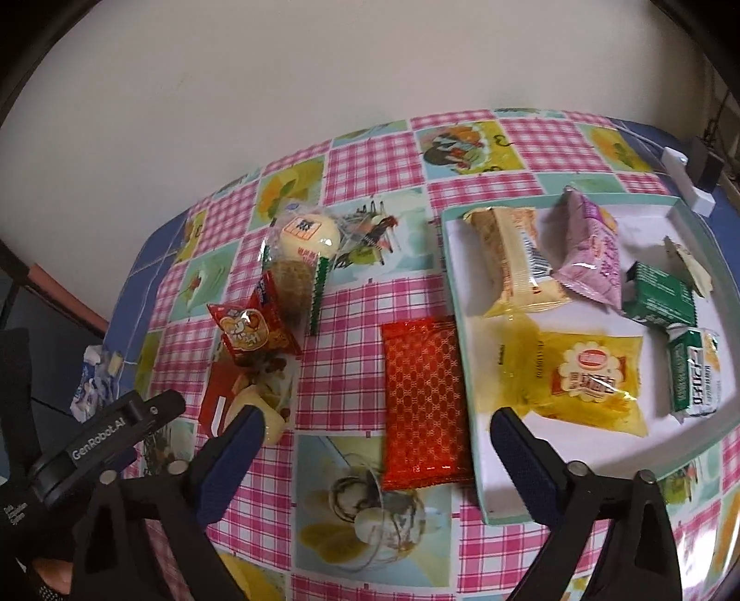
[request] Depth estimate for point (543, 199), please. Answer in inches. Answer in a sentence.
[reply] The depth of point (543, 199) is 7.7 in.
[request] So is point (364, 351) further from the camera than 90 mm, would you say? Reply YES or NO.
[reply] YES
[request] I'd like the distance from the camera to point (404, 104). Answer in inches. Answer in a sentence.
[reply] Point (404, 104) has a depth from the camera of 12.8 in.
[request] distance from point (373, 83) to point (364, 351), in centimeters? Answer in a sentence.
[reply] As the crow flies, point (373, 83) to point (364, 351) is 37.4 cm.
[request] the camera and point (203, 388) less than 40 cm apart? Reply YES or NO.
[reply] YES
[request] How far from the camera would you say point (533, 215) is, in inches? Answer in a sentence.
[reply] From the viewpoint of this photo, point (533, 215) is 7.4 in away.
